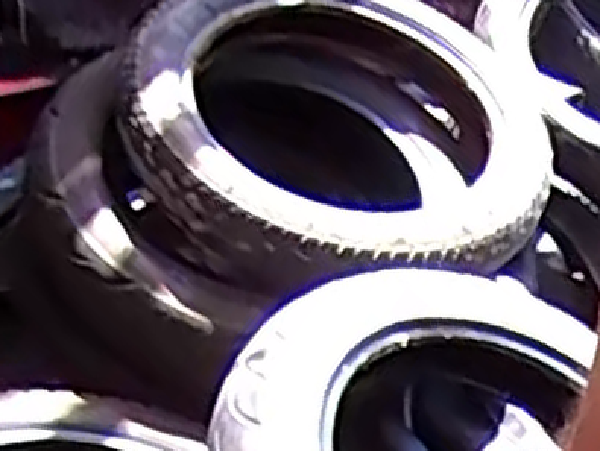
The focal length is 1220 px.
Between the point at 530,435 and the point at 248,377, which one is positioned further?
the point at 530,435

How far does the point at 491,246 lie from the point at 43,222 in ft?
1.306

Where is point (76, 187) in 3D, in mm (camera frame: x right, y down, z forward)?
(-167, -28, 939)

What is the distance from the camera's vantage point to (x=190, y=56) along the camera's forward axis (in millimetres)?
1008

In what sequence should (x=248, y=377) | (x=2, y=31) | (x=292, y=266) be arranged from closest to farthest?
1. (x=248, y=377)
2. (x=292, y=266)
3. (x=2, y=31)

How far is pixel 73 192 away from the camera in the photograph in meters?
0.938

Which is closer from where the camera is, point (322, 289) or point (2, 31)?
point (322, 289)

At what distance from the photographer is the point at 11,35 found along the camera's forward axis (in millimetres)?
1190

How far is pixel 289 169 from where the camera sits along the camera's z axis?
109.7cm

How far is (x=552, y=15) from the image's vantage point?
1.225m

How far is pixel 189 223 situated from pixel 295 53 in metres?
0.270

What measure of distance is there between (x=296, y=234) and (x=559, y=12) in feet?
1.645

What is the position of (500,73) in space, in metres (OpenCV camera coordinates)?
(0.189, -0.144, 1.145)

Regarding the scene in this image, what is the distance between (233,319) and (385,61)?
0.384 meters

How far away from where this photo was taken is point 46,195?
959 mm

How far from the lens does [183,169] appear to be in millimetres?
894

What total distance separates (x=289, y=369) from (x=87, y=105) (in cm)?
39.7

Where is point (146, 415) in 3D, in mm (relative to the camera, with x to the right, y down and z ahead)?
(-106, 132, 854)

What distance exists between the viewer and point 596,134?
1.080 metres

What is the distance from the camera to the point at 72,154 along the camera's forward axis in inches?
39.29

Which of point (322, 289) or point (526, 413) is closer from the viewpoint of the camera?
point (322, 289)

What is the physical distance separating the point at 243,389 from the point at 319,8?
0.503 metres

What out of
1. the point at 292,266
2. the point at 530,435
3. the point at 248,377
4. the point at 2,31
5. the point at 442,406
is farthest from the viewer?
the point at 2,31
